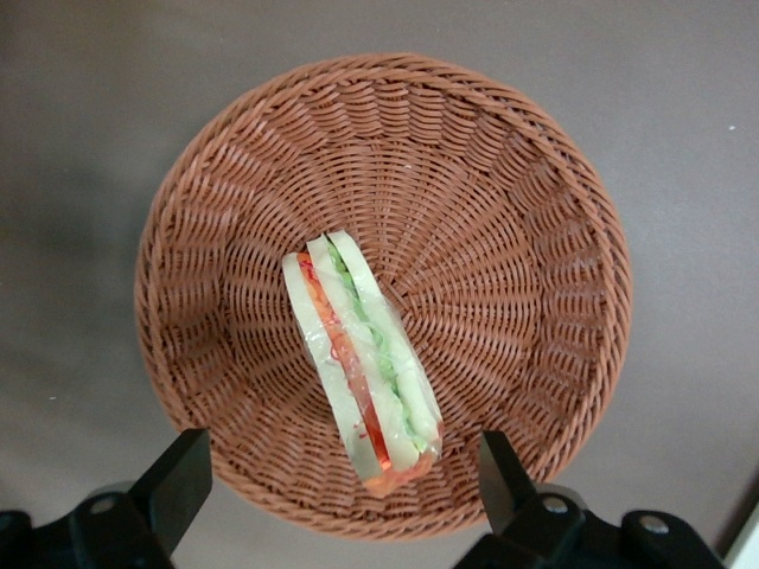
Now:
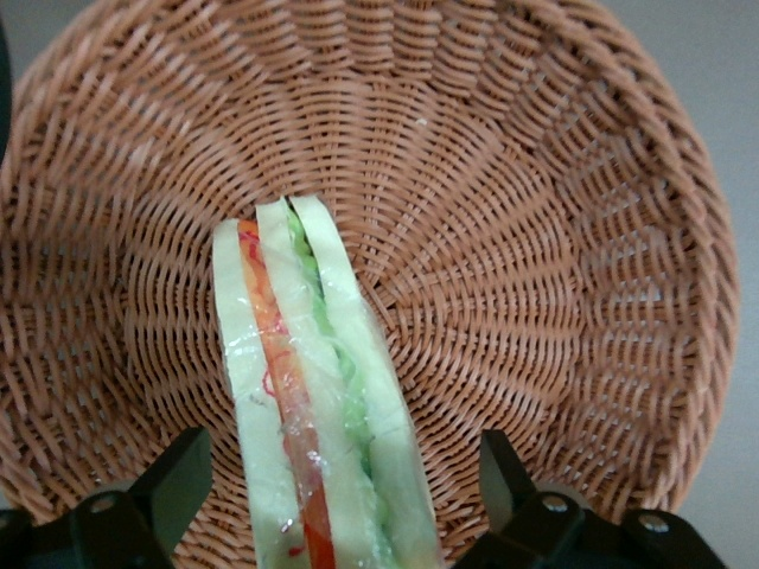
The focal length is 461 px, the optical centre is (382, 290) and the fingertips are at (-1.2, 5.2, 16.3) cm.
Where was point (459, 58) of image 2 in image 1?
[426, 123]
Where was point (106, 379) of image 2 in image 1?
[225, 368]
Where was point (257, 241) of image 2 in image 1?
[311, 266]
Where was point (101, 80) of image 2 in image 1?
[202, 180]
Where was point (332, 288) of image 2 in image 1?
[363, 291]
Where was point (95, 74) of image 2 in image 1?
[199, 178]
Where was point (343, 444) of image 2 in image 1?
[380, 380]
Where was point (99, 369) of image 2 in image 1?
[219, 361]
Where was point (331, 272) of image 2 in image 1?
[361, 281]
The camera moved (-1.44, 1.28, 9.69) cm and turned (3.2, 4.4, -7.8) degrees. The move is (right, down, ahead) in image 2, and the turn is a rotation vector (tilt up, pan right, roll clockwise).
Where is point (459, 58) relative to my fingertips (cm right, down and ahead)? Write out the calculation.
In image 1: (426, 123)
Lens distortion: small
With the camera's turn undone = (426, 123) rotated by (-3.2, -4.4, 7.8) degrees = (410, 157)
Disparity in y = 157 − 58 = 99 px
Pixels from centre = 157 − 290 = -133 px
Depth = (focal length × move down − pixels from centre × move ahead) / disparity = (461 × 1.28 − (-133) × 9.69) / 99 = (590.08 − (-1288.77)) / 99 = 1878.85 / 99 = 19.0 cm
Right of the camera = (x − centre x) × depth / focal length = (459 − 382) × 19.0 / 461 = 3.2 cm
Down from the camera = (y − centre y) × depth / focal length = (58 − 290) × 19.0 / 461 = -9.6 cm
Offset = (right, down, depth) − fingertips = (3.2, -9.6, 19.0) − (-1.2, 5.2, 16.3) = (4.4, -14.8, 2.7) cm
Between the fingers? no
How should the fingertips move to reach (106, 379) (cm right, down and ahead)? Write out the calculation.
In image 1: (225, 368)
Lens distortion: small
With the camera's turn undone = (225, 368) rotated by (-3.2, -4.4, 7.8) degrees = (171, 372)
Disparity in x = 171 − 106 = 65 px
Pixels from centre = 171 − 382 = -211 px
Depth = (focal length × move right − pixels from centre × move ahead) / disparity = (461 × (-1.44) − (-211) × 9.69) / 65 = (-663.84 − (-2044.59)) / 65 = 1380.75 / 65 = 21.2 cm
Right of the camera = (x − centre x) × depth / focal length = (106 − 382) × 21.2 / 461 = -12.7 cm
Down from the camera = (y − centre y) × depth / focal length = (379 − 290) × 21.2 / 461 = 4.1 cm
Offset = (right, down, depth) − fingertips = (-12.7, 4.1, 21.2) − (-1.2, 5.2, 16.3) = (-11.5, -1.1, 4.9) cm
Between the fingers? no
